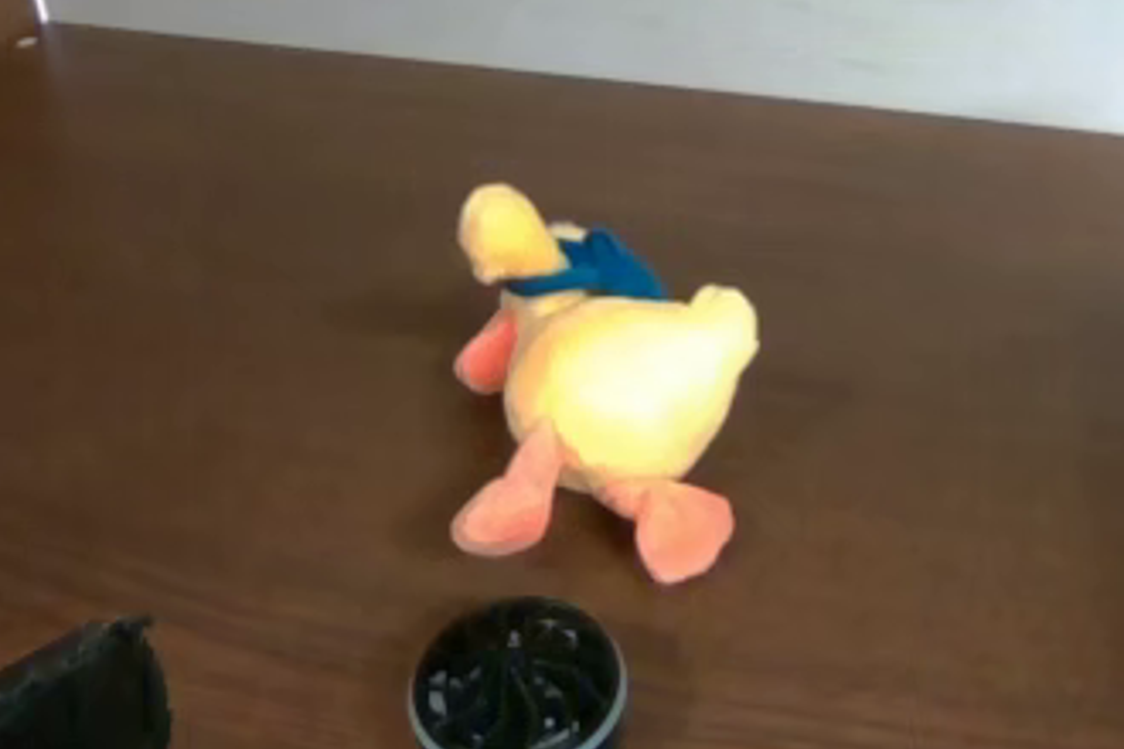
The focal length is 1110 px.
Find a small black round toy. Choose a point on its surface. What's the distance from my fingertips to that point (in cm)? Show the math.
Where the fingertips would meet: pixel (681, 677), depth ≈ 9.5 cm
Small black round toy: pixel (519, 692), depth ≈ 25.9 cm
Forward = object depth − fingertip depth = 25.9 − 9.5 = 16.4 cm
Right of the fingertips ≈ -4.0 cm
Down from the fingertips ≈ 6.2 cm
Distance = √(forward² + right² + down²) = √(16.4² + (-4.0)² + 6.2²) = 18.0 cm
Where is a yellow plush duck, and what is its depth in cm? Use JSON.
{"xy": [607, 362], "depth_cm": 32.3}
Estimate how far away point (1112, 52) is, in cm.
57.2
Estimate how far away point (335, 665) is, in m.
0.295
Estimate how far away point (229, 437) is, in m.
0.371
